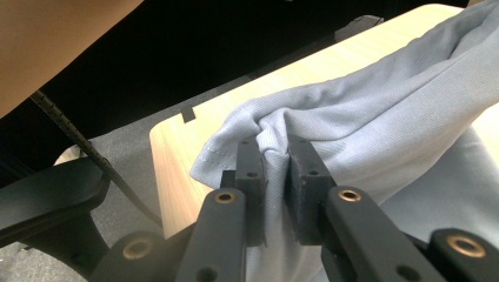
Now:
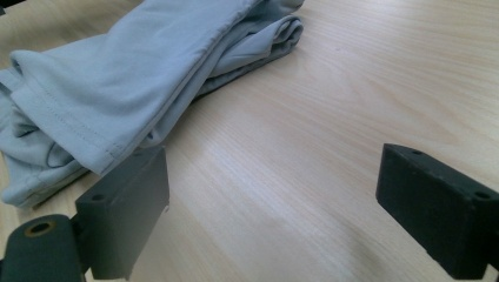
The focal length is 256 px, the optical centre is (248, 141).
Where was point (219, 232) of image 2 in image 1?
out of view
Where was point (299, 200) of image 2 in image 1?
out of view
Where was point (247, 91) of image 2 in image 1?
out of view
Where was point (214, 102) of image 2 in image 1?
out of view
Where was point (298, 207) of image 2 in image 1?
out of view
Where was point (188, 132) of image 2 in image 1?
out of view
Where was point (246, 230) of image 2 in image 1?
out of view
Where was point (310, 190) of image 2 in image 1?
out of view
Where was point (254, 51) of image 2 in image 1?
out of view
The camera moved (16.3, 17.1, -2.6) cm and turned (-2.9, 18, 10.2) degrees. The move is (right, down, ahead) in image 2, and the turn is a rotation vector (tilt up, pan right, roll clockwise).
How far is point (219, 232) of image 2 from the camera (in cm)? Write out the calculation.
Match in image 1: out of view, so can't triangulate
Depth by eye ≈ 13.0 cm
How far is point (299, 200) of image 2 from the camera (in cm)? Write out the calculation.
Match in image 1: out of view, so can't triangulate
Depth by eye ≈ 13.4 cm
